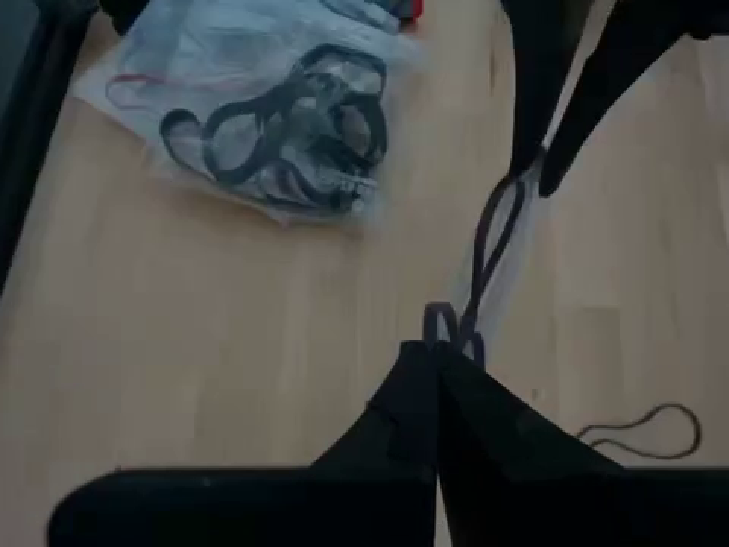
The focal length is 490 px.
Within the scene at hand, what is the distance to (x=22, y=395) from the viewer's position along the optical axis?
0.287 m

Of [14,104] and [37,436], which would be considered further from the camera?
[14,104]

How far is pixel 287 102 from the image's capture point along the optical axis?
1.031 ft

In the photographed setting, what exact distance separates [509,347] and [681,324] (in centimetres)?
11.9

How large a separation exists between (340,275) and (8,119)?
0.774 ft

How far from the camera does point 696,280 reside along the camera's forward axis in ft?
1.055

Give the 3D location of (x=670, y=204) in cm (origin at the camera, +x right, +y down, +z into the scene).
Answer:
(22.0, -5.0, 33.9)

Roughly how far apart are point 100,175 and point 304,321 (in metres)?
0.167

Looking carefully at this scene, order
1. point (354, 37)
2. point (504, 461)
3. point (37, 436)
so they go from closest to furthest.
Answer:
point (504, 461) < point (37, 436) < point (354, 37)

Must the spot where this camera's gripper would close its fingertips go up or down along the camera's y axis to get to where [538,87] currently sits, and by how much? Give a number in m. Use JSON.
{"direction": "up", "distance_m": 0.080}

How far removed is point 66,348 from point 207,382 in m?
0.085

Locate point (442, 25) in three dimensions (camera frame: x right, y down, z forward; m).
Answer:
(0.062, -0.195, 0.383)

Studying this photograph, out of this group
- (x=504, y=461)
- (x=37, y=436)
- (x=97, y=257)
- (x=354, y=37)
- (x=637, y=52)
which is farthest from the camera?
(x=354, y=37)

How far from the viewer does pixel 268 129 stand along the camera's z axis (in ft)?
1.010

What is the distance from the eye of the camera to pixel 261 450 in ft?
0.921

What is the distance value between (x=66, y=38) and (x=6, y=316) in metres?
0.194

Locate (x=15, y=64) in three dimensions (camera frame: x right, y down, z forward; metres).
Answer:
(-0.230, -0.138, 0.336)

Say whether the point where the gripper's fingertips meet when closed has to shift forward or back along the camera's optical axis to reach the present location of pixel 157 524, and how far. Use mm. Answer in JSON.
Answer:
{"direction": "back", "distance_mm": 72}

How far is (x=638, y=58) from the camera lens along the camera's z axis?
0.440ft

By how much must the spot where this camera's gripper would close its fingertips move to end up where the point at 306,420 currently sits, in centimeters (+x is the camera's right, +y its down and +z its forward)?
(-5.0, 6.5, 17.8)

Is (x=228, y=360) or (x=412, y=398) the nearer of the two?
(x=412, y=398)

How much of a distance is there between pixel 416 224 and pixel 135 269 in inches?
7.08

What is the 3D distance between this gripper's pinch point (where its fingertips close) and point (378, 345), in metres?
0.195

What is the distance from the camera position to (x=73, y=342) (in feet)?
0.973

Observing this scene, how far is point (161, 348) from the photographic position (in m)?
0.297

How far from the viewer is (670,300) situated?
31.7 cm

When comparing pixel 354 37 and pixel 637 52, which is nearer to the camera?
pixel 637 52
